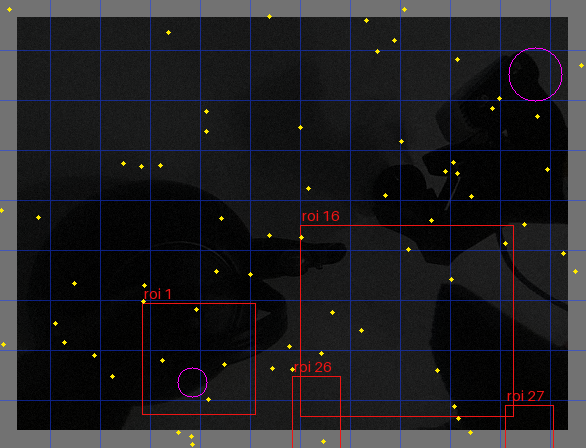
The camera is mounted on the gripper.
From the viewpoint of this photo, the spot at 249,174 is 36 cm away.
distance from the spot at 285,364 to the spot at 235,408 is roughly 5 cm
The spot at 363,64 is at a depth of 40 cm.
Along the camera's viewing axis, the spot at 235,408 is 37 cm out.
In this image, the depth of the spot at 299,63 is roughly 37 cm.
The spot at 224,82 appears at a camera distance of 34 cm.
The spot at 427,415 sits 47 cm from the camera.
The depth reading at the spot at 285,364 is 38 cm.
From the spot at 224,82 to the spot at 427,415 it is 34 cm.
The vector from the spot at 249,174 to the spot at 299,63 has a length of 9 cm.
